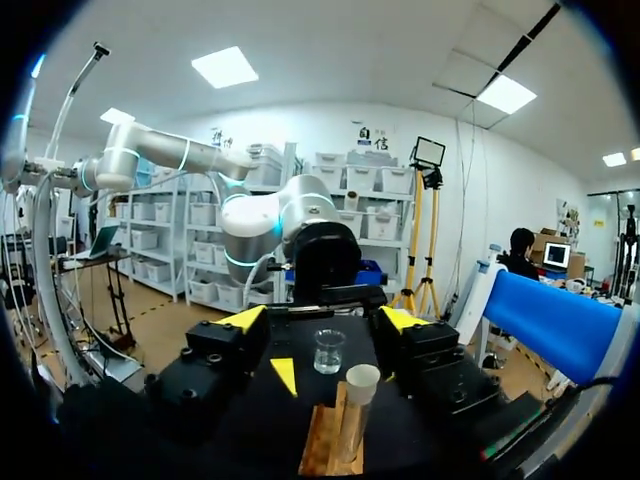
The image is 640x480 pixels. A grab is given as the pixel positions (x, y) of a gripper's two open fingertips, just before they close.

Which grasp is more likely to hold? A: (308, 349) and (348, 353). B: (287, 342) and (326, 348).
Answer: A

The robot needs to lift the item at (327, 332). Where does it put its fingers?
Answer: [[308, 347], [348, 350]]

